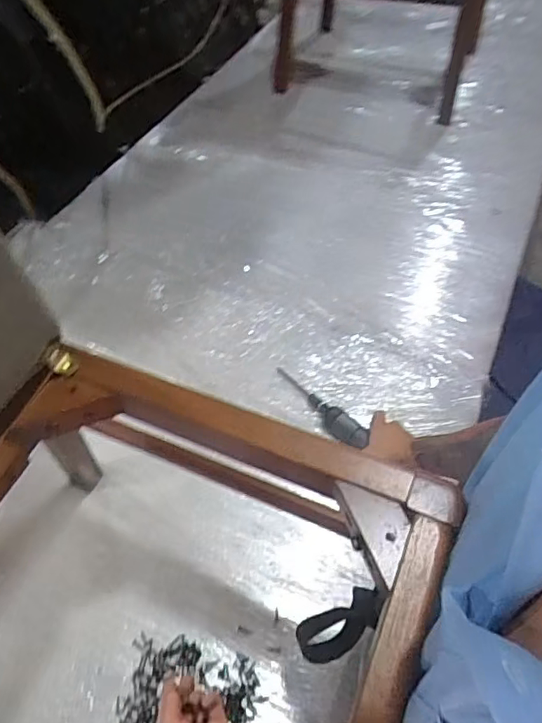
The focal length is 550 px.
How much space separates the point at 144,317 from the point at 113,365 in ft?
1.83

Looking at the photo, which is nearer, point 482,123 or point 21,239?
point 21,239

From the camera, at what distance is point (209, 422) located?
43.9 centimetres

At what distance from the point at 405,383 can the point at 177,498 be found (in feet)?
1.40

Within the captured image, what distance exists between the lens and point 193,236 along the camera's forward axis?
3.935ft

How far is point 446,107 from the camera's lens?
1.44 meters

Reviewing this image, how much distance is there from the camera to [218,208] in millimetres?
1258

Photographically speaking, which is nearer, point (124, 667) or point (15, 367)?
point (15, 367)

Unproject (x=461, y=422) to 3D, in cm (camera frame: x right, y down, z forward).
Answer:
(31.8, 10.1, 90.9)

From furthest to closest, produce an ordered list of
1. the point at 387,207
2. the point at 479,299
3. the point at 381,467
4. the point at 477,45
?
the point at 477,45 > the point at 387,207 > the point at 479,299 > the point at 381,467

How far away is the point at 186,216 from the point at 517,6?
1.37m

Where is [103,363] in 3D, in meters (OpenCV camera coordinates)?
(-0.147, 0.001, 0.481)

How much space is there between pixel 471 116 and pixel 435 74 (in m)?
0.19

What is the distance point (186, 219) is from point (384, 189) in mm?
473

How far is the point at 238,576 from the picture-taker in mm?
761

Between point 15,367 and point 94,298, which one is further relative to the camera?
point 94,298

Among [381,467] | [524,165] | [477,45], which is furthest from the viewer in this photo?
[477,45]

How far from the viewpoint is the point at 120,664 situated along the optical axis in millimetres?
700

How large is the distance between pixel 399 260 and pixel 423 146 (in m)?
0.42

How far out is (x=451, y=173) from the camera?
132.0cm

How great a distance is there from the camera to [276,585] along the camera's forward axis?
2.473ft

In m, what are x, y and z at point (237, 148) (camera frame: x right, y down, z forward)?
(-0.085, -0.537, 1.374)

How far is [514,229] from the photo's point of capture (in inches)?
47.91
